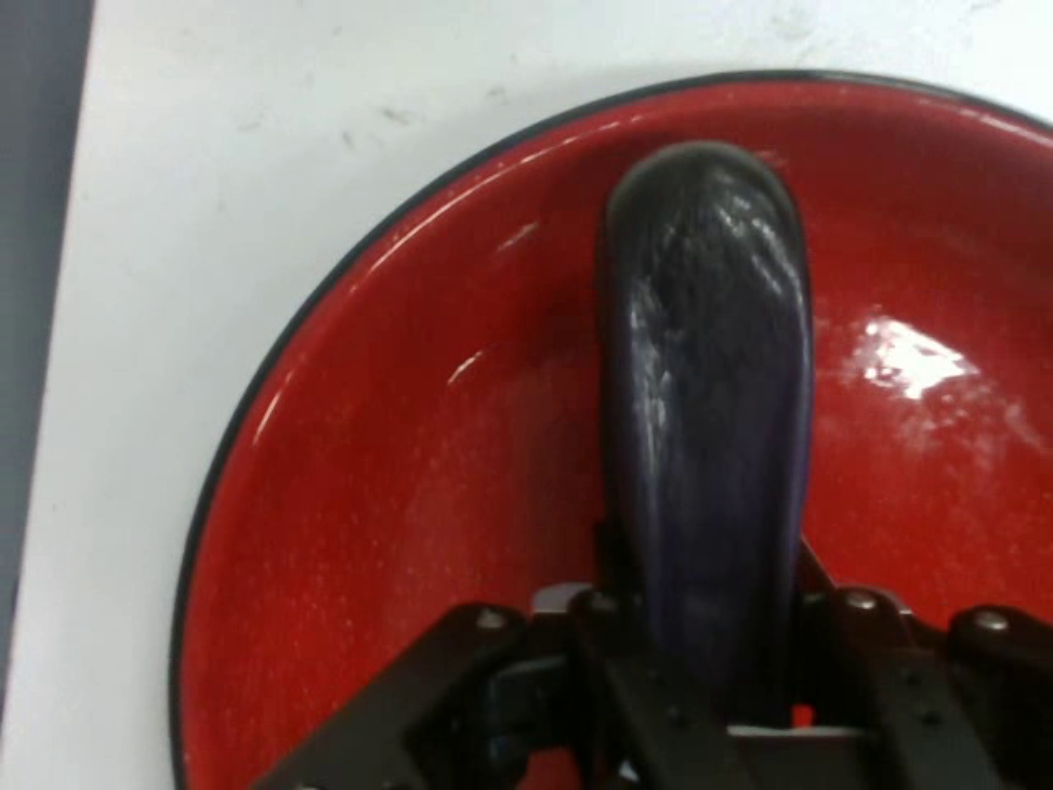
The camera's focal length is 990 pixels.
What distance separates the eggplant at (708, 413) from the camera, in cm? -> 15.6 centimeters.
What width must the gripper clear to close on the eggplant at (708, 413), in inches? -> 1.3 inches.
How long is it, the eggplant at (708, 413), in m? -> 0.090 meters.
